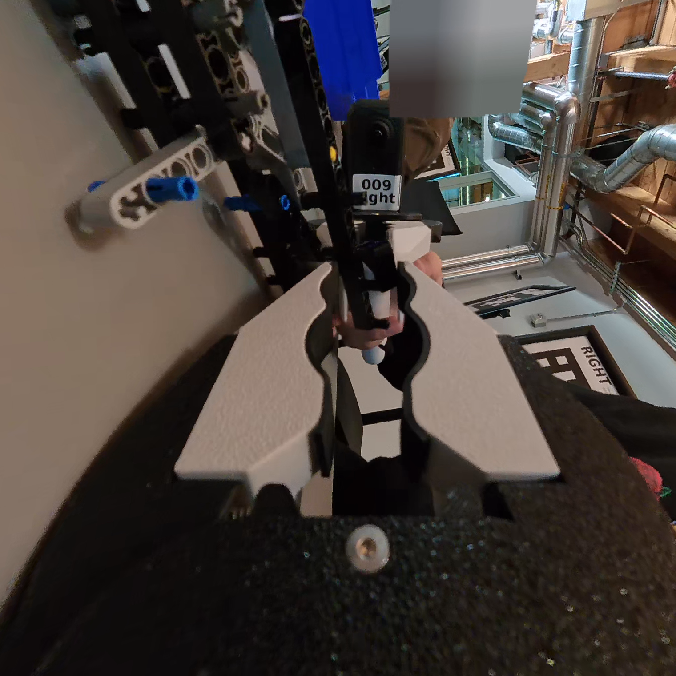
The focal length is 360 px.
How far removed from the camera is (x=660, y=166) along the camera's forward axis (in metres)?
2.921

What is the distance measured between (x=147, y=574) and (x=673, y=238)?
371.2 cm

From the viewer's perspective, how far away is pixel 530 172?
4.148 m

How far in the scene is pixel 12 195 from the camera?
63 mm

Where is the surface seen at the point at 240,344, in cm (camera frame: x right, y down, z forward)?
(-2.4, 0.1, 9.5)

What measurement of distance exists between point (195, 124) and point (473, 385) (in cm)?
9.4

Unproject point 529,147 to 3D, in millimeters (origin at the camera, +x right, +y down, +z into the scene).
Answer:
(2235, -2234, 3760)

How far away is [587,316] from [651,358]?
24.15 inches

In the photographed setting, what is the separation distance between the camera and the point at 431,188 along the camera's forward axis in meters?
1.416

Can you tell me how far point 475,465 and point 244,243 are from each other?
4.95 inches

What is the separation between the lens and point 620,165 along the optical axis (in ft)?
8.057

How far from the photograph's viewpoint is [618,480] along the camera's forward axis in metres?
0.061

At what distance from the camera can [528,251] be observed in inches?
149.63

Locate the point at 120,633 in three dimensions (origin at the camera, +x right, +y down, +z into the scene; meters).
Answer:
(-0.025, 0.034, 0.049)

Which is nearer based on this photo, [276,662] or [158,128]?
[276,662]

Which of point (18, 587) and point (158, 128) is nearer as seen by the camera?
point (18, 587)

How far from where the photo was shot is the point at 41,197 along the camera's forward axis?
0.068 m

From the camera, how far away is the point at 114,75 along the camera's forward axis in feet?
0.292

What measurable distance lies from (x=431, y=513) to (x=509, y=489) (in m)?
0.237

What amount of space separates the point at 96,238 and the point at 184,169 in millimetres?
24
